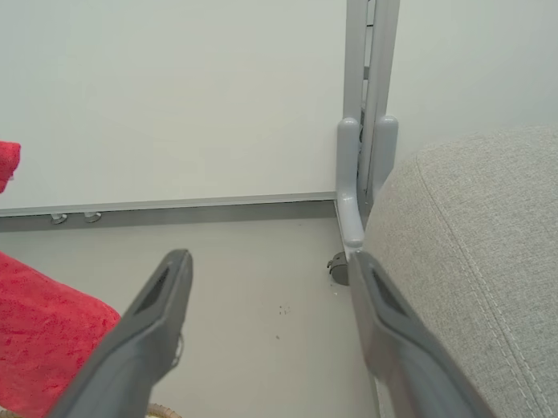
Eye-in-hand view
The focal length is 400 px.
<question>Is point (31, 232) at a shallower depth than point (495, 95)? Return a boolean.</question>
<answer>False</answer>
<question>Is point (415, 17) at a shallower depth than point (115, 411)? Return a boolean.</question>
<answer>False</answer>
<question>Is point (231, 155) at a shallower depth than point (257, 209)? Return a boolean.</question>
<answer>True</answer>
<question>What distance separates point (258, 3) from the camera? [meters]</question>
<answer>0.62</answer>
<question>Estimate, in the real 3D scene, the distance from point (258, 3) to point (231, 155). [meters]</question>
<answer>0.27</answer>
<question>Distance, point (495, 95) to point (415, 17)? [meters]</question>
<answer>0.20</answer>
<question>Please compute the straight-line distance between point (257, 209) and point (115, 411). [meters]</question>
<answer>0.85</answer>
